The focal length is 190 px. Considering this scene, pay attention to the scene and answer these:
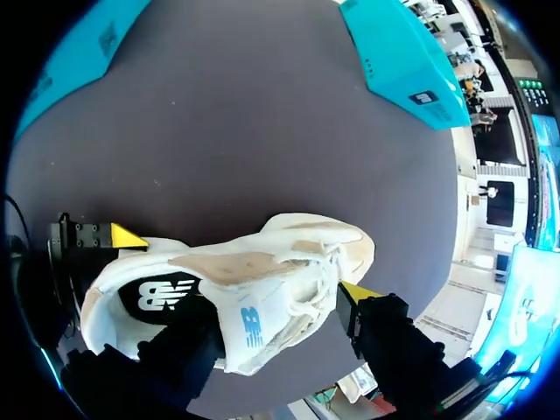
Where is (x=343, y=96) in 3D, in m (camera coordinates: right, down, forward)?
(0.078, -0.179, 0.229)

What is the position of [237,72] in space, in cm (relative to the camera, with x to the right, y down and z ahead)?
(-6.3, -16.7, 16.0)

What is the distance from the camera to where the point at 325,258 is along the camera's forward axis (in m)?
0.133

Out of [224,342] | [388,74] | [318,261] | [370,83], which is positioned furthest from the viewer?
[370,83]

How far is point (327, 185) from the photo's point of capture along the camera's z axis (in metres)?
0.229

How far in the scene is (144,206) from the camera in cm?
13.8

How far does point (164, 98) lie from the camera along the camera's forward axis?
0.129 meters

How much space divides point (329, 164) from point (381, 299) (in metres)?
0.184

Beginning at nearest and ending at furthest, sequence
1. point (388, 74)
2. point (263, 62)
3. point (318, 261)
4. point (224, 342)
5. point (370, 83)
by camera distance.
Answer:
point (224, 342) → point (318, 261) → point (263, 62) → point (388, 74) → point (370, 83)

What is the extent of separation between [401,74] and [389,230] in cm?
27.5

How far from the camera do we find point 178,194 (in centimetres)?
15.4

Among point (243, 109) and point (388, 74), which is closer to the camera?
point (243, 109)

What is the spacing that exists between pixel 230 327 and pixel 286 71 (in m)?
0.267

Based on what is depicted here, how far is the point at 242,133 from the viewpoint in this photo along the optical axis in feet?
0.574

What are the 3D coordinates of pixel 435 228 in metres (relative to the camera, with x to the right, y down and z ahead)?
(0.426, 0.040, 0.426)

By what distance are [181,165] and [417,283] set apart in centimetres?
58.6

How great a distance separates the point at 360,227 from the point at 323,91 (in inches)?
8.19

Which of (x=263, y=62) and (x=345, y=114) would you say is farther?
(x=345, y=114)

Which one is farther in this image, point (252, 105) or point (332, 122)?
point (332, 122)

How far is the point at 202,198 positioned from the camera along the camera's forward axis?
16.5 centimetres

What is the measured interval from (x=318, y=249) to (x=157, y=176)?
0.535 ft

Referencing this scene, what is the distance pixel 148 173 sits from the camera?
13.6 centimetres

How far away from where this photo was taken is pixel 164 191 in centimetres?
14.7
